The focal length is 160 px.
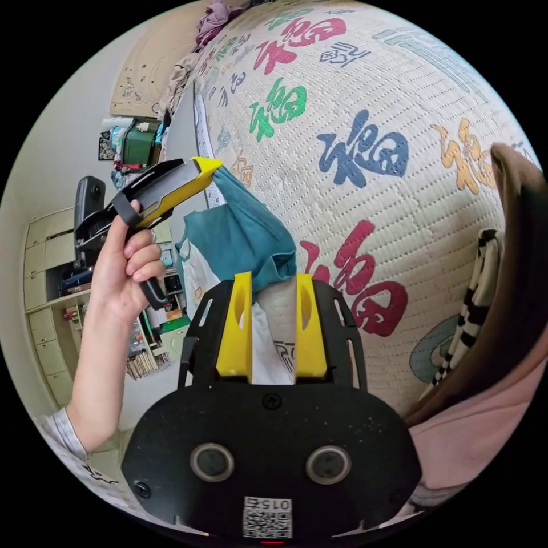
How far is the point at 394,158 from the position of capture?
4.63 inches

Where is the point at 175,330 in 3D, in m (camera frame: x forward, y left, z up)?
(2.516, 1.813, -0.903)

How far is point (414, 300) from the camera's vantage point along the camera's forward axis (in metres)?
0.14

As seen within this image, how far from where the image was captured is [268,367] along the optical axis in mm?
375

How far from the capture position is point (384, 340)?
0.580ft

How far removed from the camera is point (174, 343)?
7.992 ft

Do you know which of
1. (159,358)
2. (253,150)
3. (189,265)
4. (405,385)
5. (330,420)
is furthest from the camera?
(159,358)

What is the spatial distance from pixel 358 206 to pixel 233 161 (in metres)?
0.31

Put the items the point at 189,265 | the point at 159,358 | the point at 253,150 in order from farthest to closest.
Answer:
the point at 159,358 > the point at 189,265 > the point at 253,150

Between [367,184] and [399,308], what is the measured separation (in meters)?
0.15

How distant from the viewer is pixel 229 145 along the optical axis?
0.31 meters

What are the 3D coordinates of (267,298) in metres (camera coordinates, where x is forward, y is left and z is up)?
(0.328, 0.017, -0.037)

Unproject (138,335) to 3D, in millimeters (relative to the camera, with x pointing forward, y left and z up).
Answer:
(2159, 2427, -978)

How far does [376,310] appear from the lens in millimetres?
178

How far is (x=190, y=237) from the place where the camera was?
1.697ft

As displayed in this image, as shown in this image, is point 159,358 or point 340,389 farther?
point 159,358

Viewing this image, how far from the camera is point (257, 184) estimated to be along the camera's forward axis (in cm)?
27.3

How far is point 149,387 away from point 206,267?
12.571ft

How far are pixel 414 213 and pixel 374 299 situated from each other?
0.11 metres

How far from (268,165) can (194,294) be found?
0.61 metres

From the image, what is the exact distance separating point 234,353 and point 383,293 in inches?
7.07

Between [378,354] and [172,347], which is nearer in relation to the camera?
[378,354]

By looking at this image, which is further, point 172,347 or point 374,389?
point 172,347
